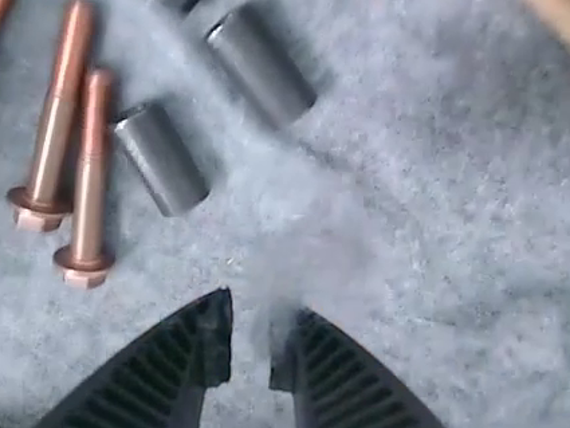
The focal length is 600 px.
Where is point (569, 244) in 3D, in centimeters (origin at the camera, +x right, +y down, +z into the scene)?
(9.9, 1.1, 21.0)

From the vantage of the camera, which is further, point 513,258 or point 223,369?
point 513,258

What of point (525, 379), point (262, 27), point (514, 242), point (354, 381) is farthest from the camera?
point (525, 379)

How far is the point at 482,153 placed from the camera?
19.5cm

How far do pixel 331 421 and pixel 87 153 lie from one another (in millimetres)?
131

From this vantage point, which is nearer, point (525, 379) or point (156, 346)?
point (156, 346)

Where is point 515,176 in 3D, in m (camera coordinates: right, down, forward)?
(0.076, -0.012, 0.198)

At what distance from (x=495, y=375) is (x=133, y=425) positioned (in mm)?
181

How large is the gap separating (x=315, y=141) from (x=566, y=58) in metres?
0.08

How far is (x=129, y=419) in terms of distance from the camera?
0.313 ft

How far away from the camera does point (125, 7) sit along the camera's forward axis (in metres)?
0.18

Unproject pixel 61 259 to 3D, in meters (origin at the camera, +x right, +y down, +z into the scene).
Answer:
(-0.077, 0.016, 0.209)

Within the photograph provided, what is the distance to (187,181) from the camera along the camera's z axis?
196 millimetres

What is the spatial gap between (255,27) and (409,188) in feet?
0.24

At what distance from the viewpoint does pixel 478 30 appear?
17.8cm

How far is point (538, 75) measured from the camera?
18.3cm

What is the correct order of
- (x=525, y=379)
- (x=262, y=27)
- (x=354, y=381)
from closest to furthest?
(x=354, y=381) < (x=262, y=27) < (x=525, y=379)

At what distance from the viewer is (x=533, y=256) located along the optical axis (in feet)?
0.70

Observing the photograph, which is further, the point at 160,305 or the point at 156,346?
the point at 160,305

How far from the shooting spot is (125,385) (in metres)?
0.10

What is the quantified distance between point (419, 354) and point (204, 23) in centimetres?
14.5

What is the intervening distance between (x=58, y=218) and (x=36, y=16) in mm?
63

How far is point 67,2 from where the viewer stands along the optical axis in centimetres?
17.9
